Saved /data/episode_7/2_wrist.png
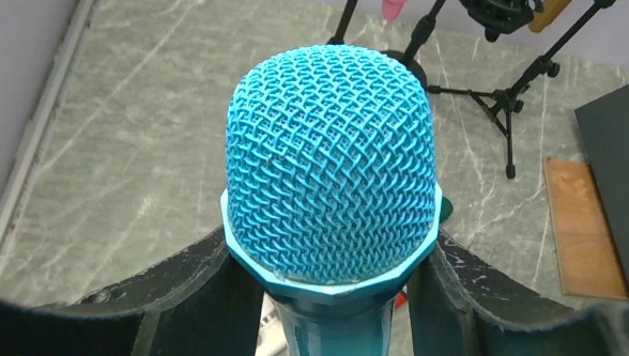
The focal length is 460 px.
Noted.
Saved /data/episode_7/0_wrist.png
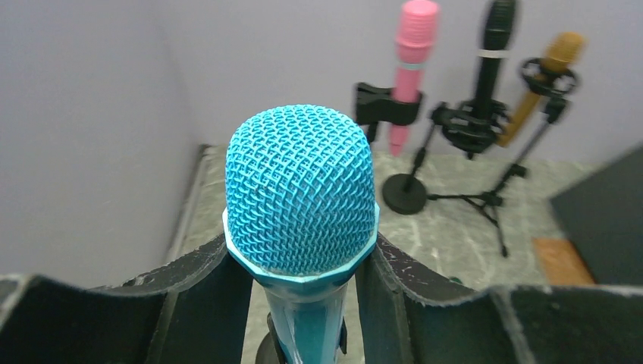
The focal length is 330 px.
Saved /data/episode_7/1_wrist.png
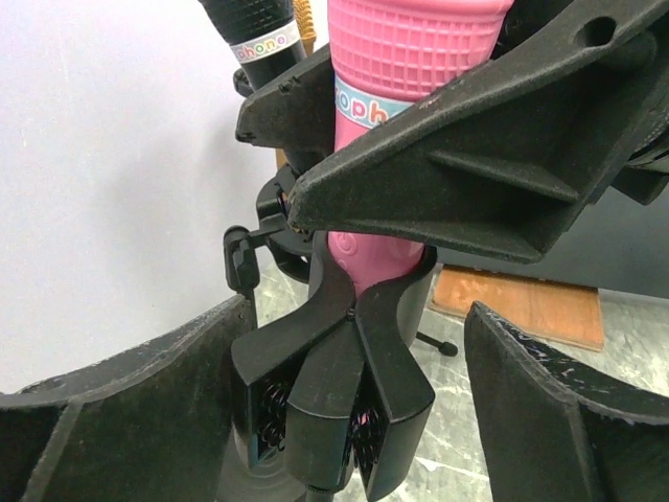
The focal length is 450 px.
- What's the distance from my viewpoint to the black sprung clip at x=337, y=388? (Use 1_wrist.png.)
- 4.4 inches
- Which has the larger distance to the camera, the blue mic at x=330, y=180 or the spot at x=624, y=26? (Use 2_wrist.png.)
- the spot at x=624, y=26
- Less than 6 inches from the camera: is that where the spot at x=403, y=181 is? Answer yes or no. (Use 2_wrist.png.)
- yes
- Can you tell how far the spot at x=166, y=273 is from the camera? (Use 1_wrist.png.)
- 18.7 inches
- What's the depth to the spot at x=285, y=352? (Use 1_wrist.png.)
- 4.7 inches
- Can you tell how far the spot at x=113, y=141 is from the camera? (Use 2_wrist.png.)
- 24.4 inches
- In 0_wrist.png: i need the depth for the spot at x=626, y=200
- 23.6 inches
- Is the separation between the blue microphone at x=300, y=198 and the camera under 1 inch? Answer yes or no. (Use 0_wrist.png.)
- no
